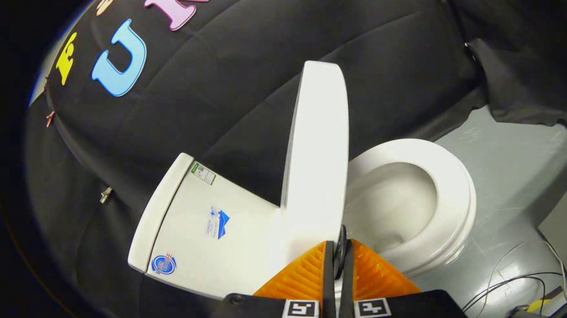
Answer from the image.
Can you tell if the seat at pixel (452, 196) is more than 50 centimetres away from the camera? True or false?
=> false
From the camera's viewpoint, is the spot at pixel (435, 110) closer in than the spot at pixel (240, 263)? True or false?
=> false
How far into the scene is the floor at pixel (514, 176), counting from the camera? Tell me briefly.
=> I'd estimate 43.1 centimetres.
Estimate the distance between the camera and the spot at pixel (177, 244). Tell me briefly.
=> Approximately 34.8 centimetres.
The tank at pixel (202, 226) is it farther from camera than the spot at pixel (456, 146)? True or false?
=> false
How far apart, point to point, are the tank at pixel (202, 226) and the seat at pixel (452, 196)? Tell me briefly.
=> Approximately 47.9 centimetres.
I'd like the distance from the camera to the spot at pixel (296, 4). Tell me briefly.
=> 49.1 centimetres or so.
